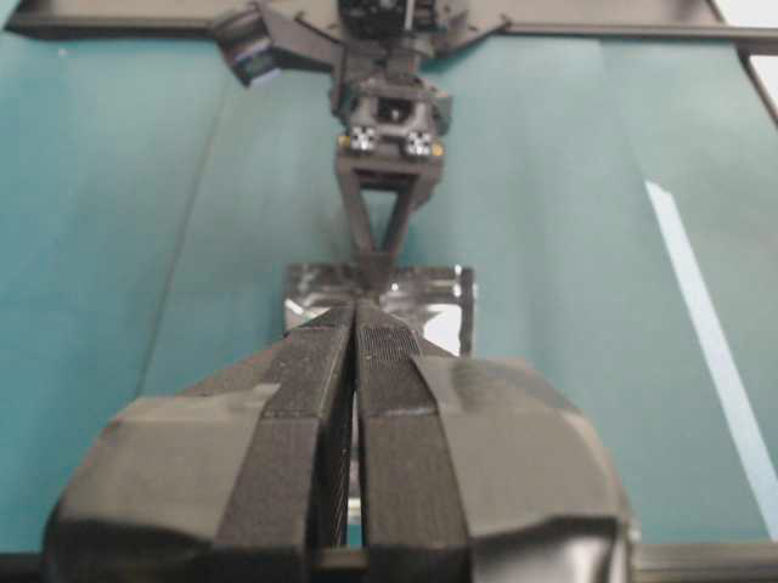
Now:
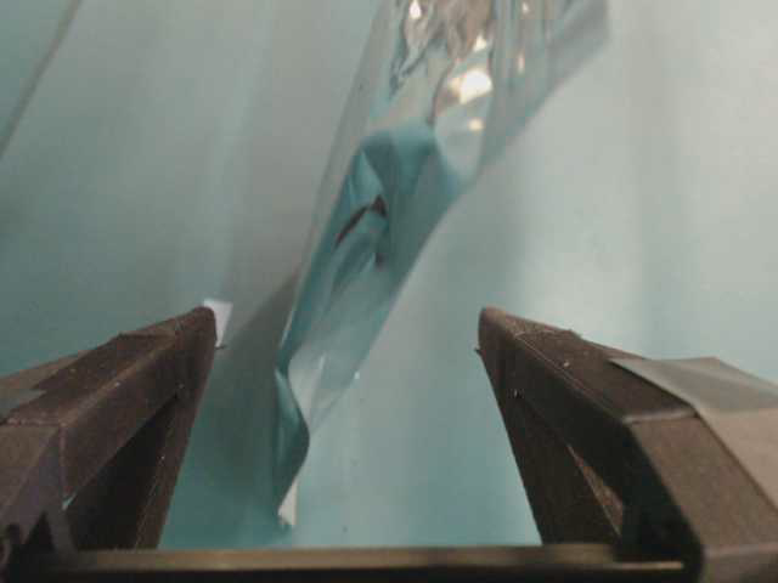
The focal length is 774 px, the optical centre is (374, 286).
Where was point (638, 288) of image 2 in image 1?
[522, 328]
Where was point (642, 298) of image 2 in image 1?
[525, 332]
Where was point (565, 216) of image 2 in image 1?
[478, 296]
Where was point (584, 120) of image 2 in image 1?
[486, 240]
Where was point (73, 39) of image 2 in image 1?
[192, 247]
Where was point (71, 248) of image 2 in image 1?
[214, 355]
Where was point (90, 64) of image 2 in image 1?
[204, 259]
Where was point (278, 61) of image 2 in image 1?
[306, 239]
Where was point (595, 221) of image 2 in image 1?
[495, 296]
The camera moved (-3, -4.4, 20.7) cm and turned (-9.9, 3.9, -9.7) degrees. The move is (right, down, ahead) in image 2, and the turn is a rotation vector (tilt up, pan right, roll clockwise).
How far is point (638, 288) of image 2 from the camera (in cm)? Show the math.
Match in image 1: (522, 328)
Lens distortion: small
With the camera's turn undone = (522, 328) rotated by (9.9, -3.9, 9.7) degrees = (471, 214)
Shift in x = 471 - 638 = -167 px
Pixels from centre = 471 - 374 = 97 px
Depth = (focal length * move right - pixels from centre * move ahead) / shift = (774 * (-3) - 97 * 20.7) / (-167) = (-2322 - 2007.9) / (-167) = -4329.9 / (-167) = 25.9 cm
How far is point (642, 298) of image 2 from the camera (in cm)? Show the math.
Match in image 1: (525, 332)
Lens distortion: small
With the camera's turn undone = (525, 332) rotated by (9.9, -3.9, 9.7) degrees = (473, 219)
Shift in x = 473 - 642 = -169 px
Pixels from centre = 473 - 374 = 99 px
Depth = (focal length * move right - pixels from centre * move ahead) / shift = (774 * (-3) - 99 * 20.7) / (-169) = (-2322 - 2049.3) / (-169) = -4371.3 / (-169) = 25.9 cm
